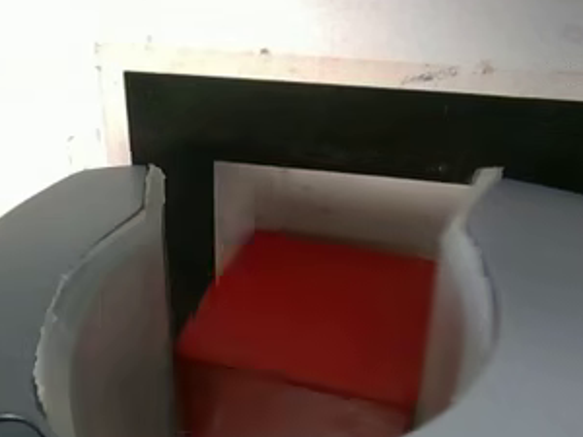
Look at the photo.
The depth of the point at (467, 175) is 15.1cm.
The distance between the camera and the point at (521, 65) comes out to 13.8cm.
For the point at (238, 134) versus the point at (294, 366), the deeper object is the point at (238, 134).
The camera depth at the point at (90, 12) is 14.3cm.
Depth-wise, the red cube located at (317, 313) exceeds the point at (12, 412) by 6.6cm.
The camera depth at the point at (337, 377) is 12.3cm.
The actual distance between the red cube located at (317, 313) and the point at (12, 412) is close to 7.4cm.
